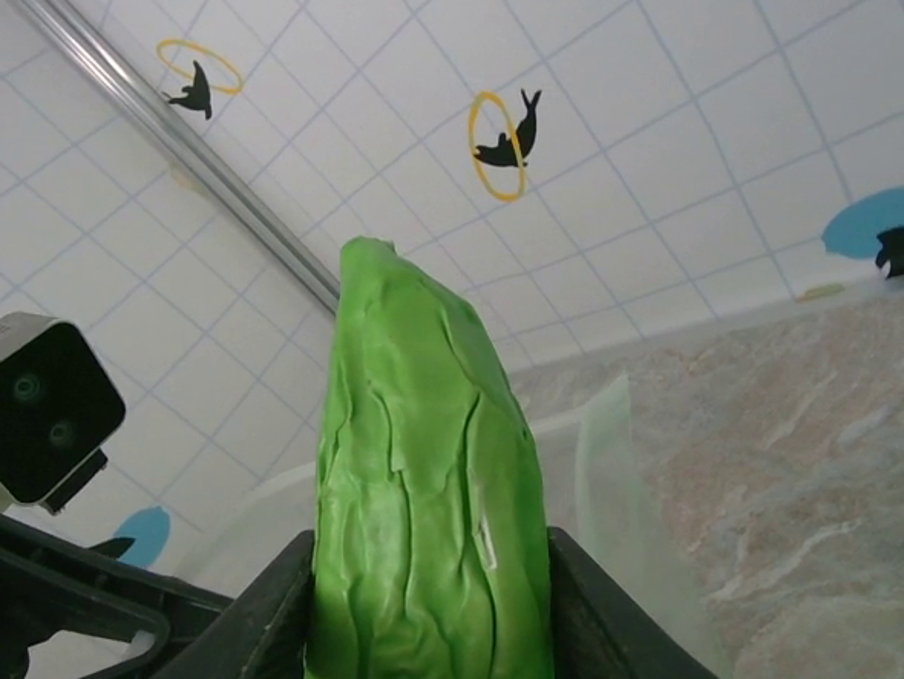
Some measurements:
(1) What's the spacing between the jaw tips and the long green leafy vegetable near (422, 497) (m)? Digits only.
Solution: 0.029
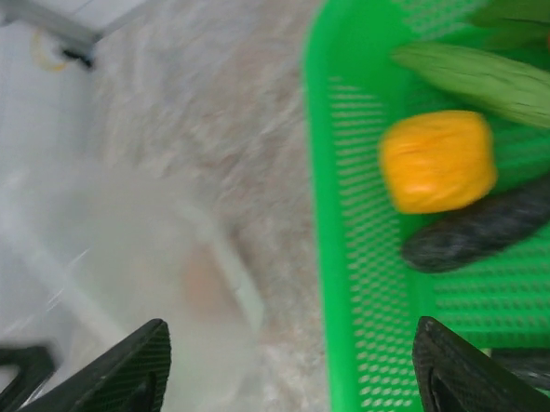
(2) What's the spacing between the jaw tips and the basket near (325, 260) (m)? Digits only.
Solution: 0.148
